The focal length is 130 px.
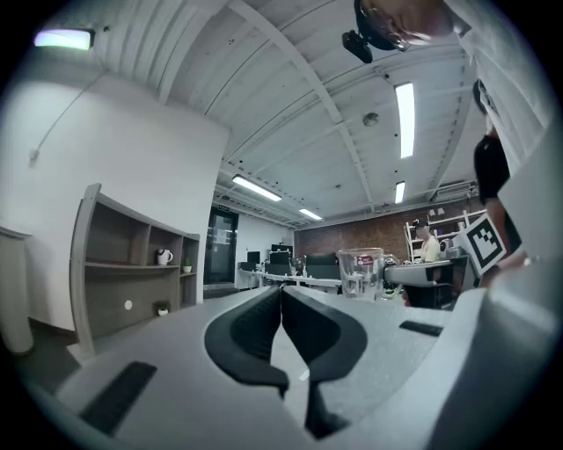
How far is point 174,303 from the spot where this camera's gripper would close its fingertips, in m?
1.058

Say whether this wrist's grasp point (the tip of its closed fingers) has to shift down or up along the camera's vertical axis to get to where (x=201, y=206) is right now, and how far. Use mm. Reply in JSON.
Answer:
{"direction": "up", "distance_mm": 206}

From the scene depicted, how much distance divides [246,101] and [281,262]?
3008 millimetres

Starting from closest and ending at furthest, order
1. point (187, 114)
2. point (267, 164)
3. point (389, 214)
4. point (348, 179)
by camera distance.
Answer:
point (187, 114)
point (267, 164)
point (348, 179)
point (389, 214)

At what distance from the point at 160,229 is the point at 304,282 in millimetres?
2654

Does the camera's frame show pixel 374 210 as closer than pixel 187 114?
No

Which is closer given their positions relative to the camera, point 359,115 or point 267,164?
point 359,115

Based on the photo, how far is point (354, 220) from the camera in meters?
4.737

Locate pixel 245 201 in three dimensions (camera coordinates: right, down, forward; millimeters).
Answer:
(-1030, -608, 3887)

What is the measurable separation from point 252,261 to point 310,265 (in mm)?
2086

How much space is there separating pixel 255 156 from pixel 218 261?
130.07 inches

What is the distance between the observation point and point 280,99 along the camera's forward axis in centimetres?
125.7

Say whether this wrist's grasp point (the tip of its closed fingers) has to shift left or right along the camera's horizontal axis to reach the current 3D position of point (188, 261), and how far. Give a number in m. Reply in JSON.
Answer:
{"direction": "left", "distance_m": 0.757}

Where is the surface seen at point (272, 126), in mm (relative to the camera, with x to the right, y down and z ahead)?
(-111, -1361, 1639)

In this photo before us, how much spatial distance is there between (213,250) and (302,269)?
9.104ft

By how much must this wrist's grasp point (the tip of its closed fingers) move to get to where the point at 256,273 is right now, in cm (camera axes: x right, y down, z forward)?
(-65.5, 137.0, 333.7)

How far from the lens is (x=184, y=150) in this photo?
3.736 feet

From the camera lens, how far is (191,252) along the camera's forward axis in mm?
1008

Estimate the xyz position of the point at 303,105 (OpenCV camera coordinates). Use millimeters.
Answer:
(297, -1450, 1328)

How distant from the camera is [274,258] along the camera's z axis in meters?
3.198

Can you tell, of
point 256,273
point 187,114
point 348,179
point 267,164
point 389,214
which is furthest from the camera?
point 389,214

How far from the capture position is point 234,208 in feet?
13.154

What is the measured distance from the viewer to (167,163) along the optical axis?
1.001 metres

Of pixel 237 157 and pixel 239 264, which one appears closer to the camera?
pixel 237 157

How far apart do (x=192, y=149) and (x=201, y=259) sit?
3.914 ft

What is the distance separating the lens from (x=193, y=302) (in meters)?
0.906

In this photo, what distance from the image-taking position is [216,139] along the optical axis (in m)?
1.469
